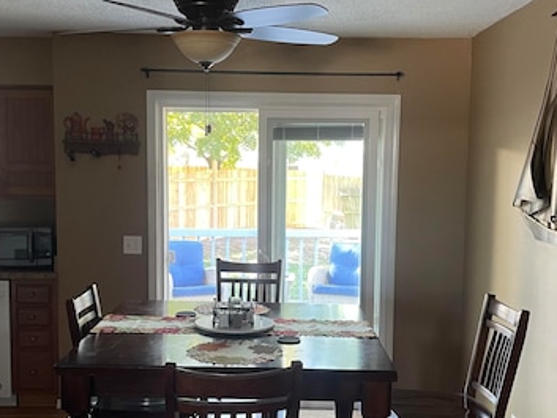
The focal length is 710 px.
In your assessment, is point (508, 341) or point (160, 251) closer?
point (508, 341)

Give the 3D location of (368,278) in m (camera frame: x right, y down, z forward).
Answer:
(0.57, 0.45, 4.58)

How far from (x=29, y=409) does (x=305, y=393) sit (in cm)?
257

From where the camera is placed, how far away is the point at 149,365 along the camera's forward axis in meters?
2.46

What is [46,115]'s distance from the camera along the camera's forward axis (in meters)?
4.50

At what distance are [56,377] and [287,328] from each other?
1985mm

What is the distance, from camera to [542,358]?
3.15 metres

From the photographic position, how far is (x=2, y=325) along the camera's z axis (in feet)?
14.1

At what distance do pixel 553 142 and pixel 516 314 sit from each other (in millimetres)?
696

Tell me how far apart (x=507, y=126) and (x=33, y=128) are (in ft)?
9.32

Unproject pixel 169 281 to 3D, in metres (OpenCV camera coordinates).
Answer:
(-0.70, 0.47, 4.54)

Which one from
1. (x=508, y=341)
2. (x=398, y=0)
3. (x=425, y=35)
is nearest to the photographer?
(x=508, y=341)

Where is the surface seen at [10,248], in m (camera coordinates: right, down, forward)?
(-1.68, 0.25, 4.42)

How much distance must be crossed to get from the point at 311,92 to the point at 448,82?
830 millimetres

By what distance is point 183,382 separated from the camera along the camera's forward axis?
206cm

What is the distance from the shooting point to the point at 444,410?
9.50 feet

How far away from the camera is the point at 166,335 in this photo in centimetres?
290

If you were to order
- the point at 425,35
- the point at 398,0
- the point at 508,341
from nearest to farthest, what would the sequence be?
the point at 508,341, the point at 398,0, the point at 425,35

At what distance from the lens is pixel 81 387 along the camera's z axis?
2.43m

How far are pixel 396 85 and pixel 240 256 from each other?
4.76 ft

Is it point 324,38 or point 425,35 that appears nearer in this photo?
point 324,38

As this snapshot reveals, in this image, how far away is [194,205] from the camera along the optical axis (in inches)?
181

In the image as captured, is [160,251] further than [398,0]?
Yes
